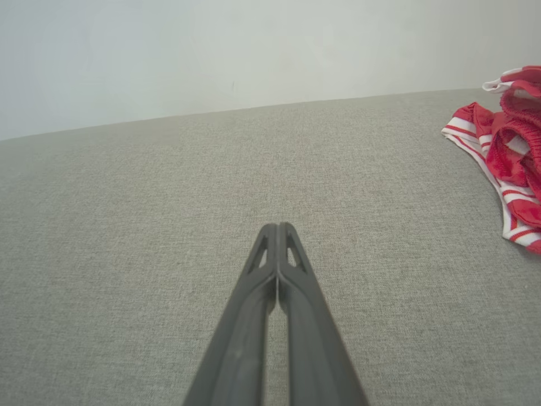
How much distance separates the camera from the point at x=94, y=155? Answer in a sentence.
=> From where the picture was taken, the point at x=94, y=155 is about 13.9 in away.
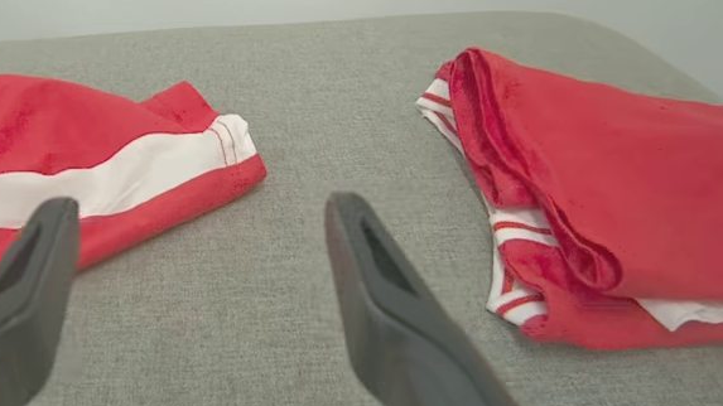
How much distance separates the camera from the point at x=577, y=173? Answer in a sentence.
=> From where the picture was taken, the point at x=577, y=173 is about 11.0 in away.
